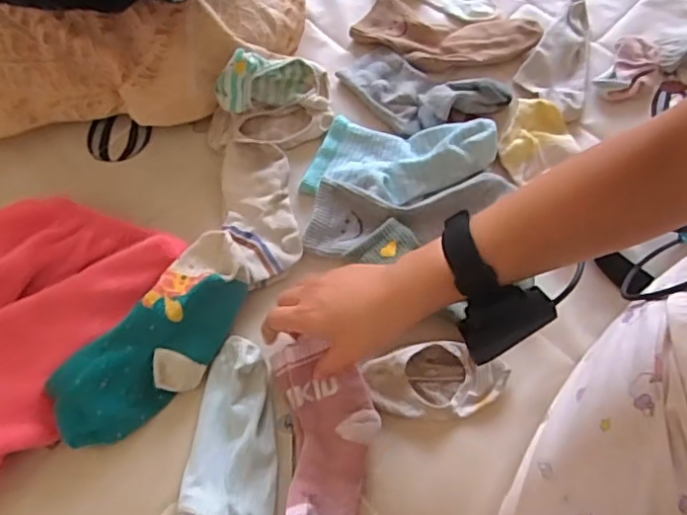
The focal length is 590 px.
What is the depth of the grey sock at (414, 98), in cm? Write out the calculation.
Edges: (338, 71), (497, 113)
True size ≈ 17.8 cm
Size in the image = sqrt((497 - 338)^2 + (113 - 71)^2) = 164 px
Depth = focal length * true size / size in the image = 590 * 17.8 / 164 = 64.0 cm
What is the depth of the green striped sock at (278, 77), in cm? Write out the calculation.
Edges: (216, 82), (327, 82)
True size ≈ 11.5 cm
Size in the image = 327 - 216 = 111 px
Depth = focal length * true size / size in the image = 590 * 11.5 / 111 = 61.1 cm
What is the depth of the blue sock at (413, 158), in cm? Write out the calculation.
Edges: (312, 160), (493, 163)
True size ≈ 18.2 cm
Size in the image = sqrt((493 - 312)^2 + (163 - 160)^2) = 181 px
Depth = focal length * true size / size in the image = 590 * 18.2 / 181 = 59.3 cm
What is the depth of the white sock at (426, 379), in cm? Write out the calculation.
Edges: (360, 370), (509, 370)
True size ≈ 13.0 cm
Size in the image = 509 - 360 = 149 px
Depth = focal length * true size / size in the image = 590 * 13.0 / 149 = 51.5 cm
